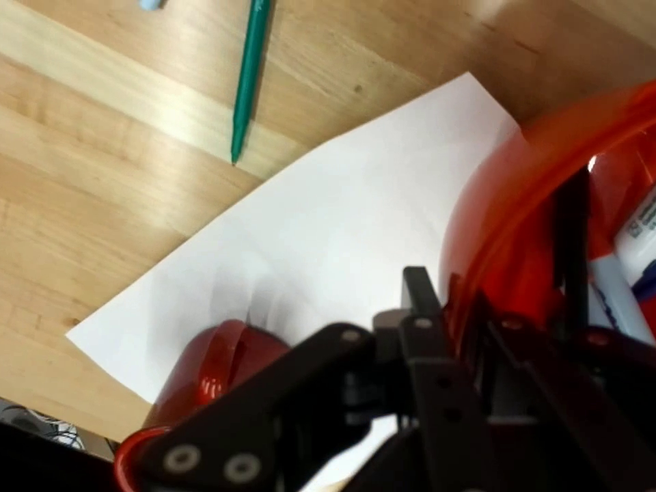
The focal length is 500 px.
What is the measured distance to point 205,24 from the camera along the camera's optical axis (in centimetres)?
21.9

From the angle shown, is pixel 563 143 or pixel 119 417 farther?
pixel 119 417

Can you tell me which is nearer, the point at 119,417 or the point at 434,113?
the point at 434,113

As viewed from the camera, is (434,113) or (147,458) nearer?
(147,458)

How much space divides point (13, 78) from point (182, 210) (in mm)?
97

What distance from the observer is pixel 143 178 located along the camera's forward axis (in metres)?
0.264

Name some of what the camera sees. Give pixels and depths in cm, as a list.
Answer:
- red cup (493,184): 13.9 cm
- green pen (249,76): 22.2 cm

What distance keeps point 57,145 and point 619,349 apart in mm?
263

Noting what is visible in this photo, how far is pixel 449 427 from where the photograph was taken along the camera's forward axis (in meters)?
0.083

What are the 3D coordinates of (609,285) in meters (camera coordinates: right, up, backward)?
(0.090, -0.013, -0.157)

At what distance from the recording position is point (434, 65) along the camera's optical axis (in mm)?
213

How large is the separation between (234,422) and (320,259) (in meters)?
0.184

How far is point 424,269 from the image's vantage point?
163mm

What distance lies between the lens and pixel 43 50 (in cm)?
23.5

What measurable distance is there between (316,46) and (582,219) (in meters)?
0.130

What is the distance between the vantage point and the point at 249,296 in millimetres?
294

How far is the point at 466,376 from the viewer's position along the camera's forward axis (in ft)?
0.319

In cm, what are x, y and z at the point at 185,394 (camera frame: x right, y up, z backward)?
(-7.0, -7.4, -25.2)
